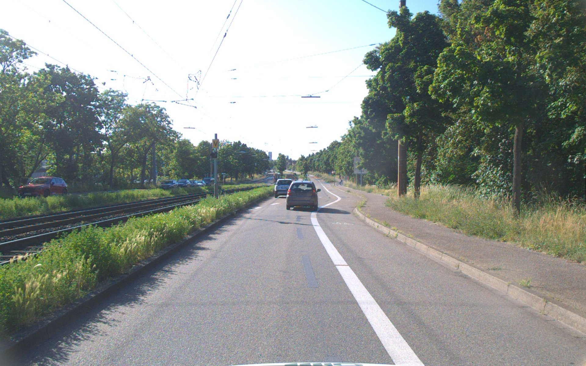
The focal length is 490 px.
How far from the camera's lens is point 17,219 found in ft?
59.5

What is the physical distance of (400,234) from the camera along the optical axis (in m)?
13.9

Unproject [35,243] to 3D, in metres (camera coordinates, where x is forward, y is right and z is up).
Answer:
(11.90, -6.33, -1.46)

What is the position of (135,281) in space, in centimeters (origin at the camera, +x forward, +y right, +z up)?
(751, -248, -148)

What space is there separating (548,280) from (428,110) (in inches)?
637

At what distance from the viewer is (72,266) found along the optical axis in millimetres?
6285

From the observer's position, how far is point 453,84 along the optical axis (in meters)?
13.9

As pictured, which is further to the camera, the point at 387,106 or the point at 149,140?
the point at 149,140

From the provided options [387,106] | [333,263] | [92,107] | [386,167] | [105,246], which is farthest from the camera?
[92,107]

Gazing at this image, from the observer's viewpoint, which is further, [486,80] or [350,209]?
[350,209]

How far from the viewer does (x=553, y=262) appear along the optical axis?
871 cm

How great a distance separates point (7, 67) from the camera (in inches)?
1554

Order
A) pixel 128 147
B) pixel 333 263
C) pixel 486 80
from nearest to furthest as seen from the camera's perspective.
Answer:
pixel 333 263
pixel 486 80
pixel 128 147

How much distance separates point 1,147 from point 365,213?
1292 inches

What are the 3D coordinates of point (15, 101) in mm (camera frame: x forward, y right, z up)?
(38124, -21854, 5808)

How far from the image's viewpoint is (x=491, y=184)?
2850cm

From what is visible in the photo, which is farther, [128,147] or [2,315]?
[128,147]

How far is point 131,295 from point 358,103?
24.6 metres

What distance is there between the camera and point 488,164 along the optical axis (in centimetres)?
2513

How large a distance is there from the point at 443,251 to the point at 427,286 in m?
3.06

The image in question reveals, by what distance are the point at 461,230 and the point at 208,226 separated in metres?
7.44

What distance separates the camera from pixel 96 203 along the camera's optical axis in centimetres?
2642

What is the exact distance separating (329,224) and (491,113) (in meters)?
6.94
